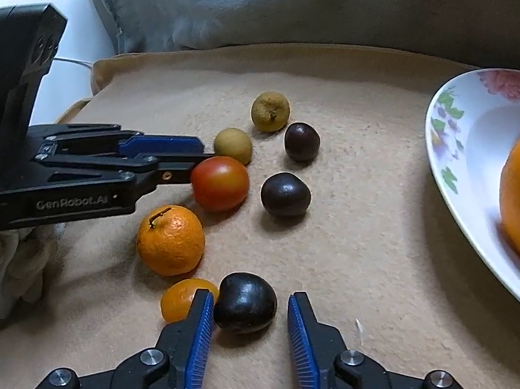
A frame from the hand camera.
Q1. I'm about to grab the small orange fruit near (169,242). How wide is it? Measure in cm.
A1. Approximately 4 centimeters.

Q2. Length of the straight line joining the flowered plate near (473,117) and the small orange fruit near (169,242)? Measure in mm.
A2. Approximately 184 millimeters.

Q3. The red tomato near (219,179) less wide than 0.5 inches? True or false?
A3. False.

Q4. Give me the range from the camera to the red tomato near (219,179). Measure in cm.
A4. Approximately 16 centimeters.

